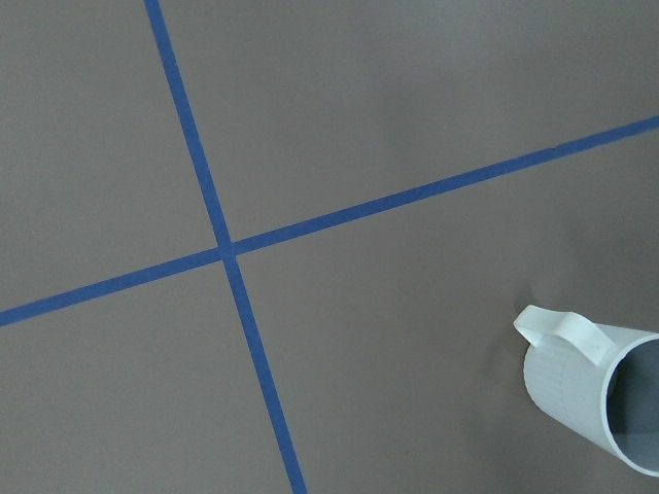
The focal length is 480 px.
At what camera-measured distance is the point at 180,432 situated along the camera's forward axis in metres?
0.323

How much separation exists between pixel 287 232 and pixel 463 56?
18.3cm

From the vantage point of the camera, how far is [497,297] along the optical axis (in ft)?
1.145

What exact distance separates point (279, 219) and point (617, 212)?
0.831ft

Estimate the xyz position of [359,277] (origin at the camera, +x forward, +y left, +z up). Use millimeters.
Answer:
(339, -21, -19)

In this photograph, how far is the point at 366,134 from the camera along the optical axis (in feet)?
1.123

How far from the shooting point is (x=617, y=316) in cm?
35.8

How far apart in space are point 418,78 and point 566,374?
0.224 m

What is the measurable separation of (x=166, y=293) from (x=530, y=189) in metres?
0.271

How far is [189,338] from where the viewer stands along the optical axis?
1.068 ft

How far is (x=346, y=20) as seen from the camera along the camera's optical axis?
0.343 meters

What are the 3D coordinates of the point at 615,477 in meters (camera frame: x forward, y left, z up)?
(0.354, -0.212, -0.169)

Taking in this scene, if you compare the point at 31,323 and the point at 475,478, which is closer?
the point at 31,323

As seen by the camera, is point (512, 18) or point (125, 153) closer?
point (125, 153)

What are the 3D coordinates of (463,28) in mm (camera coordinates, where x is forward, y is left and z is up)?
(353, -99, 163)

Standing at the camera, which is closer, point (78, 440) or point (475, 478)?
point (78, 440)

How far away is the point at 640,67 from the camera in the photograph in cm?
36.7

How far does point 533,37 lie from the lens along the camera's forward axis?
358 millimetres

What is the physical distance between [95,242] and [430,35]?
0.278 meters

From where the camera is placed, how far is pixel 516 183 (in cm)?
35.3

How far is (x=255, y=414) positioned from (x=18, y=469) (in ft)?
0.517
